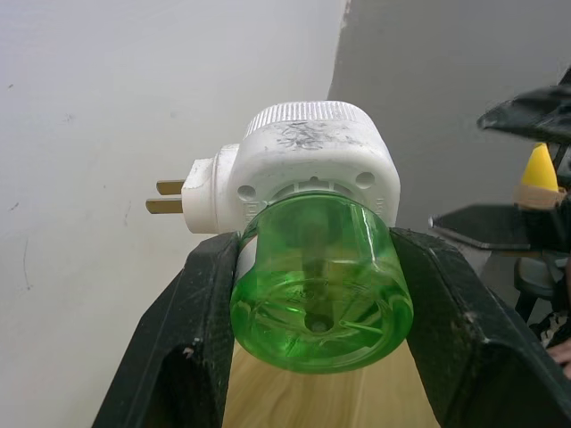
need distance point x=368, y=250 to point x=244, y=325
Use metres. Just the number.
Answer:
0.031
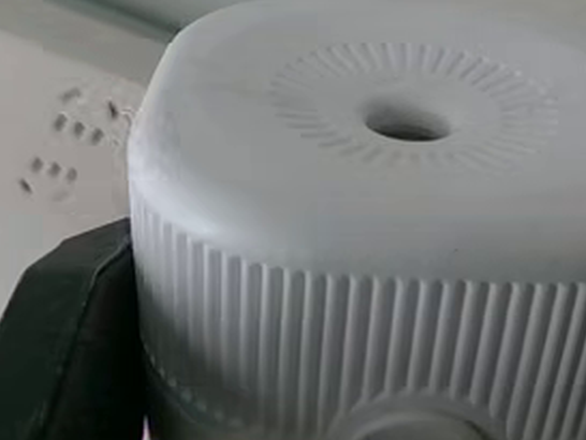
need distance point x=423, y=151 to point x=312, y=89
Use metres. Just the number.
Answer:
0.018
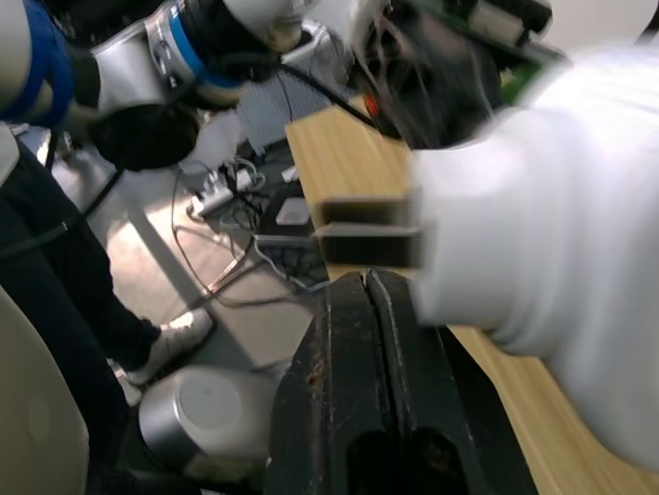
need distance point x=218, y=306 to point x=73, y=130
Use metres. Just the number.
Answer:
0.962
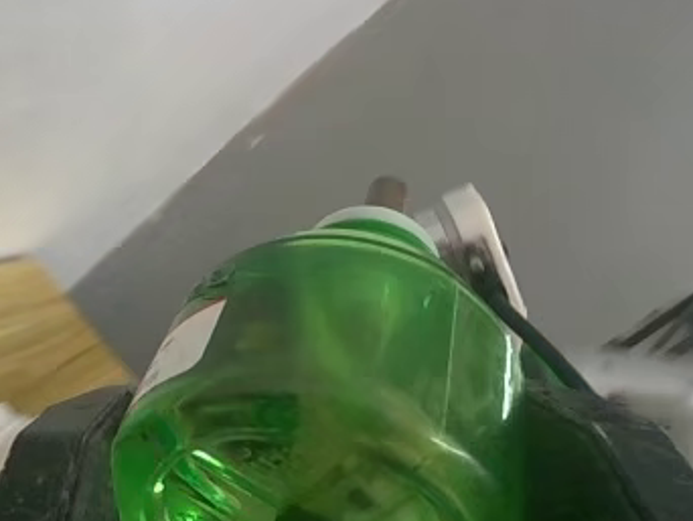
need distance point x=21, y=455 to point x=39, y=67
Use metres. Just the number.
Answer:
0.338
